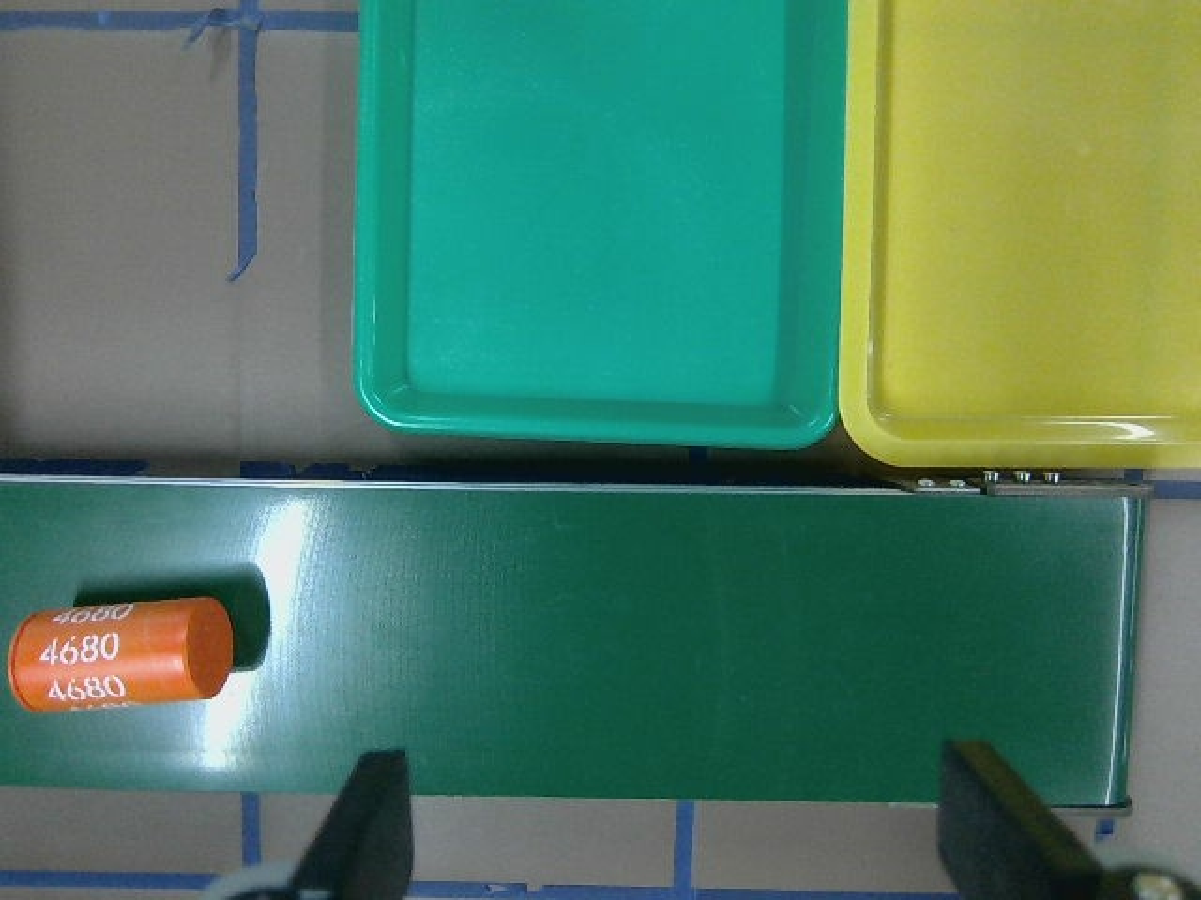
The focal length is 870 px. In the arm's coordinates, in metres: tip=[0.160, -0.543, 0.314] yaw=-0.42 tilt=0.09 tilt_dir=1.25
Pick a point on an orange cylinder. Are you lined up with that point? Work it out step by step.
Orange cylinder: at (160, 651)
Going straight down, the gripper lands at: (637, 562)
Offset right in the picture: about -0.212 m
Offset up in the picture: about -0.032 m
Picture right, in the arm's axes = (cos(yaw), sin(yaw)) = (cos(-0.42), sin(-0.42)) = (0.913, -0.408)
Picture up, in the arm's axes = (-sin(yaw), cos(yaw)) = (0.408, 0.913)
Move = offset right * picture right + offset up * picture up = -0.212 * (0.913, -0.408) + (-0.032) * (0.408, 0.913) = (-0.207, 0.057) m
New position = tip + move = (0.160, -0.543) + (-0.207, 0.057) = (-0.047, -0.486) m
Distance to move = sqrt((-0.207)^2 + 0.057^2) = 0.215 m
Lined up (within 0.02 m)? 0.215 >= 0.02, so no
